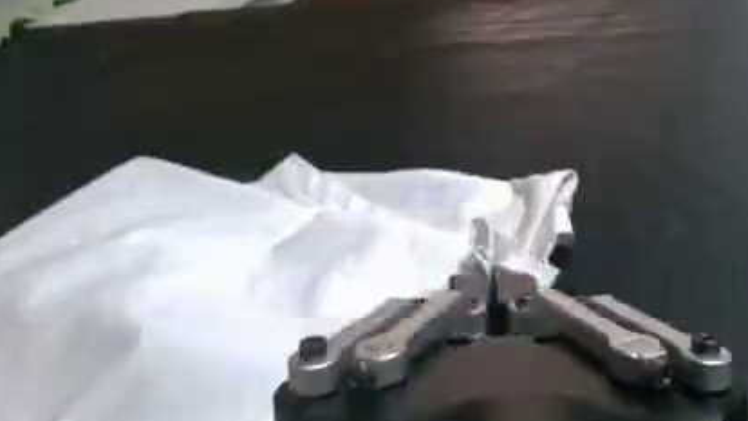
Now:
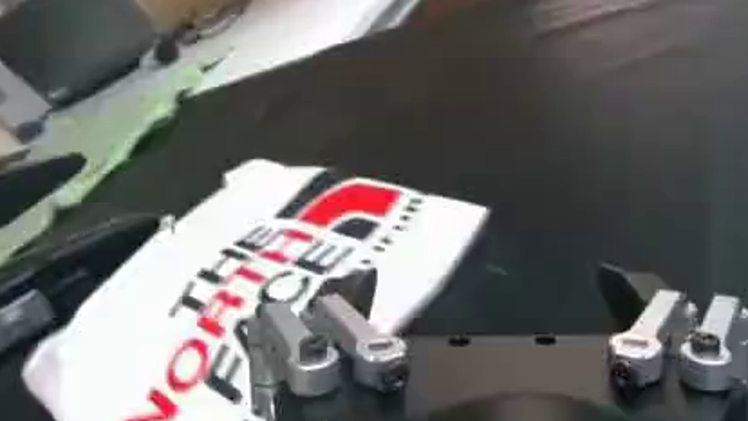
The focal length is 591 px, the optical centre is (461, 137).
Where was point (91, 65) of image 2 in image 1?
out of view
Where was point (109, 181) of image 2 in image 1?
out of view
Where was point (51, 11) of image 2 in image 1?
out of view
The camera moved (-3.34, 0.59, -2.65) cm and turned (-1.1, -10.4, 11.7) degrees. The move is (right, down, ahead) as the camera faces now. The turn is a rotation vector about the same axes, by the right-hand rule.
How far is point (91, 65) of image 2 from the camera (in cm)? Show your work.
Same point in image 1: out of view, so can't triangulate
Estimated depth ≈ 143.9 cm
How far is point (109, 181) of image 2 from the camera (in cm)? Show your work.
Same point in image 1: out of view, so can't triangulate
Estimated depth ≈ 81.5 cm
